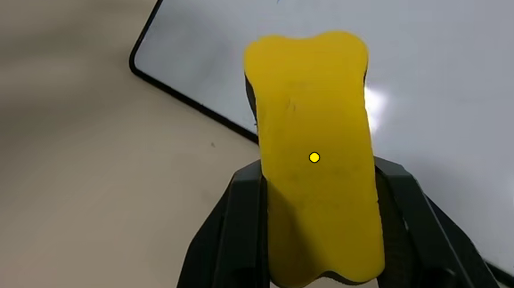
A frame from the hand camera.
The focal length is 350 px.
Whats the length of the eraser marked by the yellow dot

5.9 centimeters

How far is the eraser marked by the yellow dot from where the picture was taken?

8.2 centimeters

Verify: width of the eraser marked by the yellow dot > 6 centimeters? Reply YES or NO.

NO

